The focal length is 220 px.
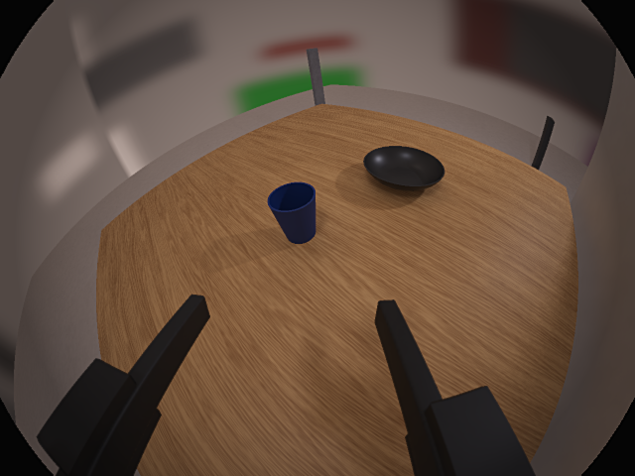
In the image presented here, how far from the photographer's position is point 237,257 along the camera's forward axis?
36.5 centimetres

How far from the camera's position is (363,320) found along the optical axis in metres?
0.263

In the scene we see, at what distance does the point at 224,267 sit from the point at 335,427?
296 mm

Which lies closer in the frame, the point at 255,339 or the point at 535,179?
the point at 255,339

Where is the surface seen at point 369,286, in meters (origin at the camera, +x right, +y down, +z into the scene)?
(0.072, 0.067, 0.296)

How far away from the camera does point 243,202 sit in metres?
0.473

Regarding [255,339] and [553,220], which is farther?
[553,220]

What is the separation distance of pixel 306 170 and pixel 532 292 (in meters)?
0.545

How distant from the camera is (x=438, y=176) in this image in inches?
16.14

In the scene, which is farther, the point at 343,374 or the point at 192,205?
the point at 192,205

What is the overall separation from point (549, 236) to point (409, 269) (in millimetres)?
361

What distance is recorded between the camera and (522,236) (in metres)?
0.300

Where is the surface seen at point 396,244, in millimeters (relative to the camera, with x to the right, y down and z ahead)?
(126, 10, 338)

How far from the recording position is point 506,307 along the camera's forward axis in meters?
0.227

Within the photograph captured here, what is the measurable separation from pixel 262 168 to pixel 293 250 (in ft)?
1.059

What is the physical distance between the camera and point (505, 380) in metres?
0.163

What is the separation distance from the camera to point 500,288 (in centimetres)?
25.0
